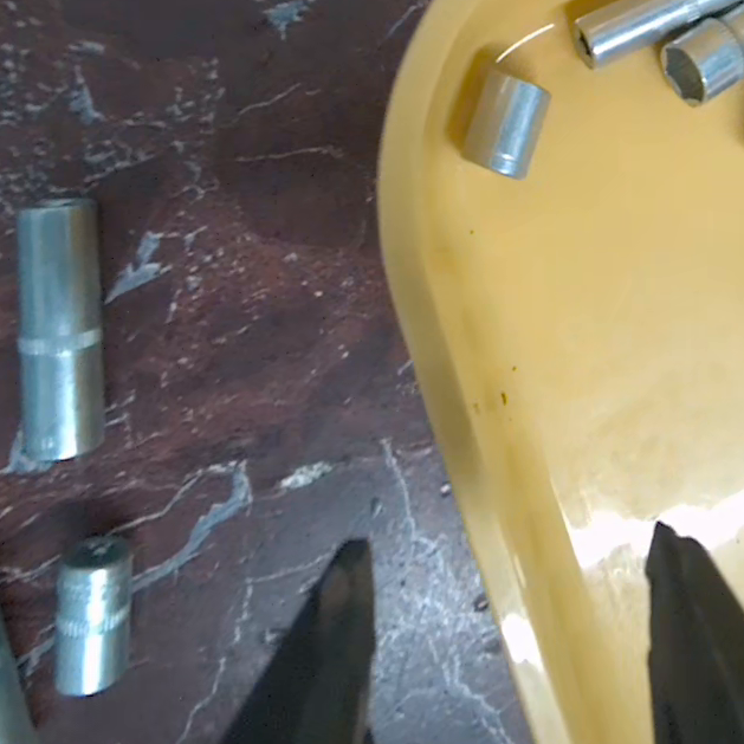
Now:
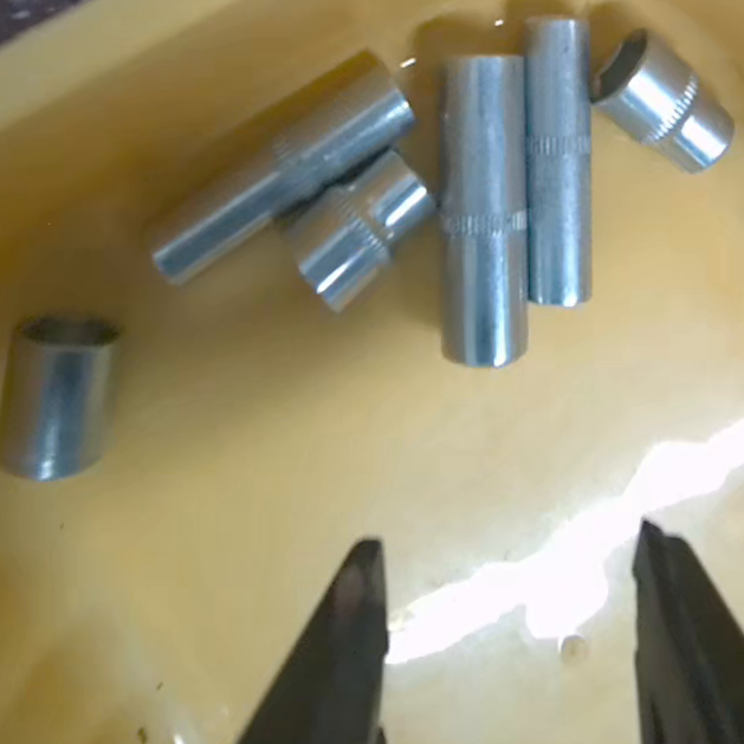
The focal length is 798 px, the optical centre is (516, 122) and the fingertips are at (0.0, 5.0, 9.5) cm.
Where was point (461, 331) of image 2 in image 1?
out of view
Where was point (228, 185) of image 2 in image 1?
[642, 3]
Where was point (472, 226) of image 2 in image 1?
out of view
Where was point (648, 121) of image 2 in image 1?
out of view
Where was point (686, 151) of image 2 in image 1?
out of view
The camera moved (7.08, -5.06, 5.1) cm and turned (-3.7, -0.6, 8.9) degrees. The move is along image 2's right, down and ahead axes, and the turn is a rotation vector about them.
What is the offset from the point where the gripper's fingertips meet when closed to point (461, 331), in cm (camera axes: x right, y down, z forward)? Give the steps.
Match in image 1: out of view, so can't triangulate
Depth ≈ 13.2 cm
Right of the camera ≈ -0.9 cm
Down from the camera ≈ 3.2 cm
From the fingertips = (right, down, depth) − fingertips = (-0.9, 3.2, 13.2) − (0.0, 5.0, 9.5) = (-0.9, -1.8, 3.7) cm
If I closed now, would that point be between the fingertips? no
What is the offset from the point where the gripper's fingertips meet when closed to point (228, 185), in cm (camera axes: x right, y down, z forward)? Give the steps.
Match in image 1: (642, 3)
Lens distortion: small
Without the rotation = (642, 3) rotated by (3.7, 0.6, -8.9) degrees = (628, -69)
Parallax in x = 628 − 228 = 400 px
Pixels from centre = 628 − 516 = 112 px
Depth = (focal length × move right − pixels from centre × move ahead) ÷ parallax = (798 × 7.08 − 112 × 5.1) ÷ 400 = (5649.84 − 571.2) ÷ 400 = 5078.64 ÷ 400 = 12.7 cm
Right of the camera = (x − centre x) × depth ÷ focal length = (228 − 516) × 12.7 ÷ 798 = -4.6 cm
Down from the camera = (y − centre y) × depth ÷ focal length = (185 − 122) × 12.7 ÷ 798 = 1.0 cm
From the fingertips = (right, down, depth) − fingertips = (-4.6, 1.0, 12.7) − (0.0, 5.0, 9.5) = (-4.6, -4.0, 3.2) cm
If I closed now, would that point be between the fingertips? no
